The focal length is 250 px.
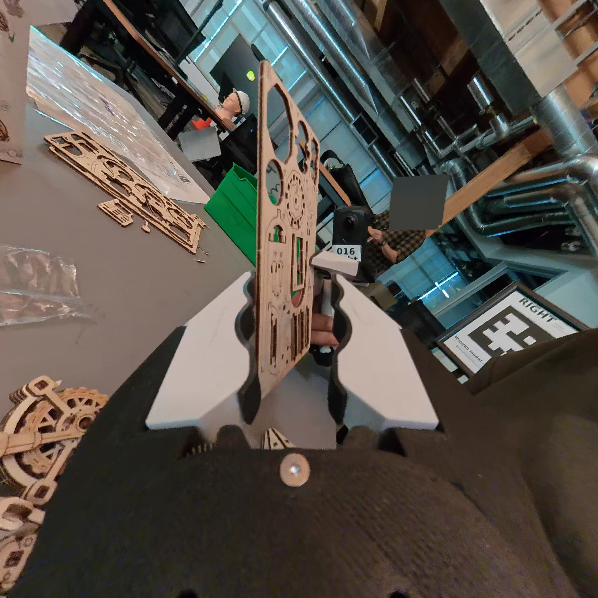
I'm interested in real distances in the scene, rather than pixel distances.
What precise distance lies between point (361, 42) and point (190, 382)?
5.38m

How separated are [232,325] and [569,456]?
0.31 metres

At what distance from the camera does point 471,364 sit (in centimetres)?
75.5

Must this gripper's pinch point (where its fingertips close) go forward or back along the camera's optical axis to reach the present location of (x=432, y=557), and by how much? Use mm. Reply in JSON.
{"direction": "back", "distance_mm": 113}

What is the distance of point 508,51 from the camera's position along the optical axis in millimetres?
1833

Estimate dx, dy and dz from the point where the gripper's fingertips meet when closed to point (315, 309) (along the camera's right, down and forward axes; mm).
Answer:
(20, 27, 146)

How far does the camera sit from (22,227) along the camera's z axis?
176 millimetres

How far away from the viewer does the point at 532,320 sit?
2.360 feet

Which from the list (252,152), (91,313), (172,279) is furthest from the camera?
(252,152)

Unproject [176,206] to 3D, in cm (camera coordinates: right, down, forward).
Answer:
(-18.8, -14.2, 38.5)

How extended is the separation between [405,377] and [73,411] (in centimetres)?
13.0

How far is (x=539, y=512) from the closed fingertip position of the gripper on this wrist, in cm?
26.8

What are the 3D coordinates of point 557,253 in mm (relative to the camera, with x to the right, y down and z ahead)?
(2975, -518, 2886)

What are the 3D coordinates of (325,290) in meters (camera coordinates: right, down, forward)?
(0.032, -0.010, 0.294)

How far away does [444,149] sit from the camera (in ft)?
12.22

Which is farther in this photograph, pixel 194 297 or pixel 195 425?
pixel 194 297

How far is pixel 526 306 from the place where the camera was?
73.8 cm

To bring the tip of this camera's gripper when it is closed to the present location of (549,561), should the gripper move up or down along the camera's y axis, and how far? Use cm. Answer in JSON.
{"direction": "down", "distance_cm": 5.9}

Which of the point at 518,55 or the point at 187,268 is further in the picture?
the point at 518,55

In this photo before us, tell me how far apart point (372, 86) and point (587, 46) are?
3.00 m

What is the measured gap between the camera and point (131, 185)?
320 millimetres

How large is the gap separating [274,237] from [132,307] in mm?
143

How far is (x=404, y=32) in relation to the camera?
3.44 metres

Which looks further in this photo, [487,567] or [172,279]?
[172,279]

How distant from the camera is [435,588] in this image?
0.04 m

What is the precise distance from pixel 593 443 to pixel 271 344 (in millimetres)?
295

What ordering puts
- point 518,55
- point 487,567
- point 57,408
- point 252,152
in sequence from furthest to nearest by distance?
1. point 252,152
2. point 518,55
3. point 57,408
4. point 487,567
